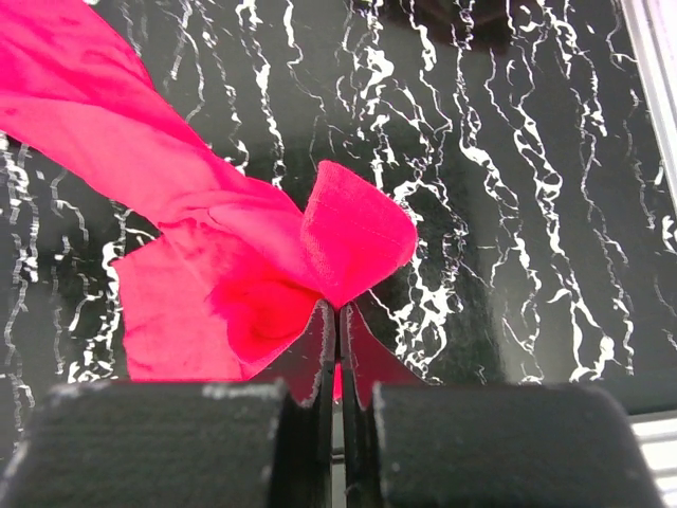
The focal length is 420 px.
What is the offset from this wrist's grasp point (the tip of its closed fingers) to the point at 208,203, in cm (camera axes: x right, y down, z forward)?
(-12.6, -7.2, 24.5)

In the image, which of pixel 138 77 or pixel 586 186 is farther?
pixel 138 77

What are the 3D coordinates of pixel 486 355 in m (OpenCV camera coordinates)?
(0.136, 0.092, 0.393)

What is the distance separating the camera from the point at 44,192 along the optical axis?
44.4 cm

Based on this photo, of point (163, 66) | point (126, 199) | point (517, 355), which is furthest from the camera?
point (163, 66)

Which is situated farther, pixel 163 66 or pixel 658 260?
pixel 163 66

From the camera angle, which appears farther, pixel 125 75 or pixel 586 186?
pixel 125 75

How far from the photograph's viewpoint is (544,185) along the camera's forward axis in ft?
1.342

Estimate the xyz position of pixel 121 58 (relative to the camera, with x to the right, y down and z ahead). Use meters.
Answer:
(-0.244, -0.220, 0.451)

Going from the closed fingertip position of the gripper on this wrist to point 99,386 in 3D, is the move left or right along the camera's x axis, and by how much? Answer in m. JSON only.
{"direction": "left", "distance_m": 0.019}

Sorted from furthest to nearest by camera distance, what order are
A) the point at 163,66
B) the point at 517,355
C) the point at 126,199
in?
the point at 163,66 > the point at 126,199 > the point at 517,355

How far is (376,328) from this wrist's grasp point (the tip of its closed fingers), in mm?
261

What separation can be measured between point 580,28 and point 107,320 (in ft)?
1.890

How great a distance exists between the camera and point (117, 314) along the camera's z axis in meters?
0.422

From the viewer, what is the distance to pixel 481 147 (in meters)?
0.418

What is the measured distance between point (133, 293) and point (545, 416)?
0.452 meters

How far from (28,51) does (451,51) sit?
1.473 feet

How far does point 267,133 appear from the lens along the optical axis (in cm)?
43.5

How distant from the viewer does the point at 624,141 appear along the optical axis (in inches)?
16.11

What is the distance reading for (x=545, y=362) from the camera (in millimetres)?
388

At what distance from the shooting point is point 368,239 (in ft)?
0.465

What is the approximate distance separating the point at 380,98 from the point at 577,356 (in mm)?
319

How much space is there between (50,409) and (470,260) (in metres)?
0.400

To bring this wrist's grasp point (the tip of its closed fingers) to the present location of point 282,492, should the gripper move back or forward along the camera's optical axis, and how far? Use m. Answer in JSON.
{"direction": "back", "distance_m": 0.106}

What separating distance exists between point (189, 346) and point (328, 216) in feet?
1.079

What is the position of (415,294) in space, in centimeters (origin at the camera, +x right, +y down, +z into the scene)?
(7.1, 3.5, 40.4)

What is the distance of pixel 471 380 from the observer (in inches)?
15.39
